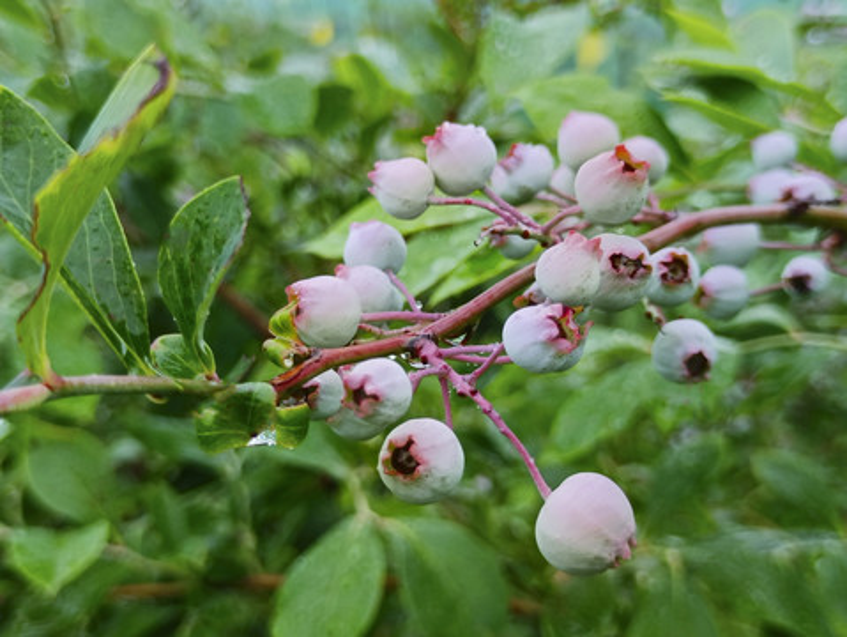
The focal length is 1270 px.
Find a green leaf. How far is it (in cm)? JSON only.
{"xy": [85, 193], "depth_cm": 13.2}
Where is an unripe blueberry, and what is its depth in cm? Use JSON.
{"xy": [586, 526], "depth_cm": 14.8}
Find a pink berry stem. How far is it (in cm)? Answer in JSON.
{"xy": [474, 202], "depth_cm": 17.5}
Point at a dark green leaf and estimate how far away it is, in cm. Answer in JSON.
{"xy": [200, 257], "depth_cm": 14.8}
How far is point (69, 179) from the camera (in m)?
0.129
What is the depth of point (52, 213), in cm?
13.1
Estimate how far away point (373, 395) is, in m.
0.148
